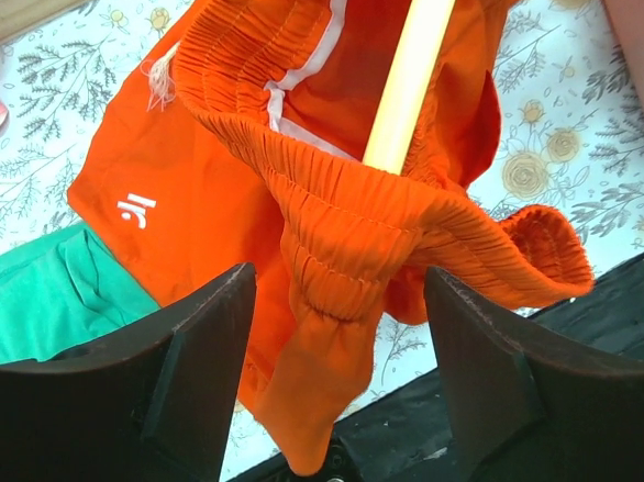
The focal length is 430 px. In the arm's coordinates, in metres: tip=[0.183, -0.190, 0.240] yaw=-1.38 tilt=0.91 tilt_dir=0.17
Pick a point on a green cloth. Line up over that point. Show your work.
Green cloth: at (67, 294)
Where the gripper would land: (339, 274)
Error right in the picture ≈ -0.222 m
Error up in the picture ≈ -0.033 m
Picture right, in the arm's axes = (cos(yaw), sin(yaw)) = (cos(-1.38), sin(-1.38)) = (0.190, -0.982)
Picture up, in the arm's axes = (-sin(yaw), cos(yaw)) = (0.982, 0.190)
Move = error right · picture right + error up · picture up = -0.222 · (0.190, -0.982) + (-0.033) · (0.982, 0.190) = (-0.075, 0.212) m
Target = tip + move = (0.183, -0.190) + (-0.075, 0.212) = (0.108, 0.022) m
Length of the move = √((-0.075)² + 0.212²) = 0.225 m
Lined up already (within 0.02 m)? 0.225 ≥ 0.02, so no
